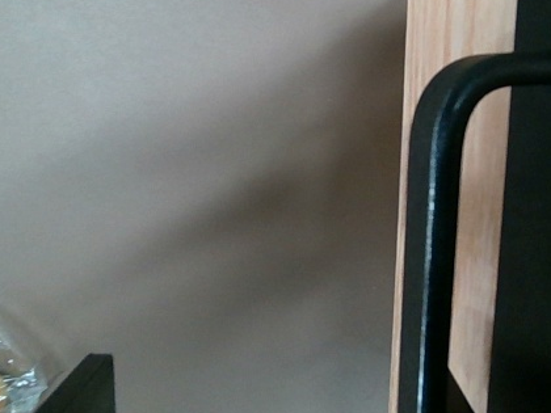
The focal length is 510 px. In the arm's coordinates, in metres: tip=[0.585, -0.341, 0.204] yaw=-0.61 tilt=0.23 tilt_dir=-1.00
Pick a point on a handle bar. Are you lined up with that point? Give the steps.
Handle bar: pixel (437, 248)
Where the gripper would land: (217, 183)
Error right in the image ≈ 0.029 m
Error up in the image ≈ 0.052 m, ignoring height (the point only appears below the landing spot because of the viewpoint)
Image right, in the arm's axes = (cos(yaw), sin(yaw)) = (cos(-0.61), sin(-0.61)) = (0.820, -0.573)
Image up, in the arm's axes = (-sin(yaw), cos(yaw)) = (0.573, 0.820)
Move = error right * image right + error up * image up = 0.029 * (0.820, -0.573) + 0.052 * (0.573, 0.820) = (0.054, 0.026) m
Target = tip + move = (0.585, -0.341) + (0.054, 0.026) = (0.639, -0.315) m
Distance to move = sqrt(0.054^2 + 0.026^2) = 0.060 m
Lined up (within 0.02 m)? 0.060 >= 0.02, so no
